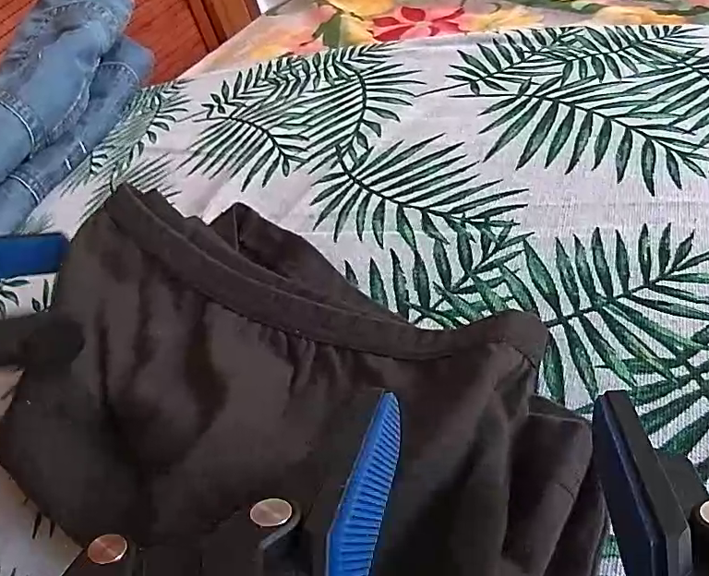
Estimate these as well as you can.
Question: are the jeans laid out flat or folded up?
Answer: the jeans are folded up.

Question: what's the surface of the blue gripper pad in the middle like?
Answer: it's covered in narrow ridges.

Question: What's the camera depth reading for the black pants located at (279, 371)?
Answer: approx. 17.6 centimetres

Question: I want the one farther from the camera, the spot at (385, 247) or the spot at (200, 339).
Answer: the spot at (385, 247)

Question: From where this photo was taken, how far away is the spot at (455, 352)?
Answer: approx. 15.8 centimetres

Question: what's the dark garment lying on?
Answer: it's lying on a white cloth with a printed design.

